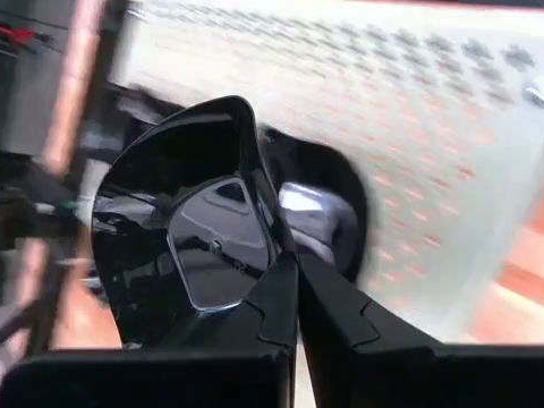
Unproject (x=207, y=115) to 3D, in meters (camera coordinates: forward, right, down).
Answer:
(0.132, -0.023, -0.032)

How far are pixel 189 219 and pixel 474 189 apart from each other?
116mm

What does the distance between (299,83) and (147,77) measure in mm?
381

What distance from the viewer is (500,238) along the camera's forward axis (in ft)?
0.482

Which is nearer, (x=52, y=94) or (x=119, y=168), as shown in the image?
(x=119, y=168)

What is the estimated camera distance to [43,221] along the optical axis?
1.945 ft

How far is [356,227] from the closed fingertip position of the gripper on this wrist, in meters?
0.065

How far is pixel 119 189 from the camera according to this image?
14.1 centimetres

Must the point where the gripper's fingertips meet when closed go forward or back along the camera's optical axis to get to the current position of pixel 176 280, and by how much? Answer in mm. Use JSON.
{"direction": "forward", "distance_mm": 32}

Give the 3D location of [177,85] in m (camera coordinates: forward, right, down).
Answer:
(0.461, -0.119, -0.149)

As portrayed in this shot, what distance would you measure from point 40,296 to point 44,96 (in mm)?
2754

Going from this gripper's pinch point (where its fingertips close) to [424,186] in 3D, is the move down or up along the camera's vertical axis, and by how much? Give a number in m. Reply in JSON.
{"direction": "up", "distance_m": 0.026}

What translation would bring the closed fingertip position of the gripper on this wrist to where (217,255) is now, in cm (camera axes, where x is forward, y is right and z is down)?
(2.7, -2.9, 0.0)

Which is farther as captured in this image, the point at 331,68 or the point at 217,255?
the point at 331,68

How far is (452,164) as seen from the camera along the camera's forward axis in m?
0.158

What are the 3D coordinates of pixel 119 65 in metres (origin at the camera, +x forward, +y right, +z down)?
(0.568, -0.238, -0.216)

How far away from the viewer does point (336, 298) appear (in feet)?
0.248

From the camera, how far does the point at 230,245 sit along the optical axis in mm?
133

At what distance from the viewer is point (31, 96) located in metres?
2.963

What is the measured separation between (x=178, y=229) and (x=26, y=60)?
370.9cm

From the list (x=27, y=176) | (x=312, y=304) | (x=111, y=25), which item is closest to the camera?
(x=312, y=304)

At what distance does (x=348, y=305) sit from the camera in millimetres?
72

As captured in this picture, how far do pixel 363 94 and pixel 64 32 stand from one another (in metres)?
3.199

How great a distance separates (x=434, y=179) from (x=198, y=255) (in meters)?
0.106

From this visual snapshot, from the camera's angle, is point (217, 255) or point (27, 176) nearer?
point (217, 255)

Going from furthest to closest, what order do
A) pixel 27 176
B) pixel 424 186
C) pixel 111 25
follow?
1. pixel 27 176
2. pixel 111 25
3. pixel 424 186

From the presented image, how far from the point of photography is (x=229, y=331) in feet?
0.205
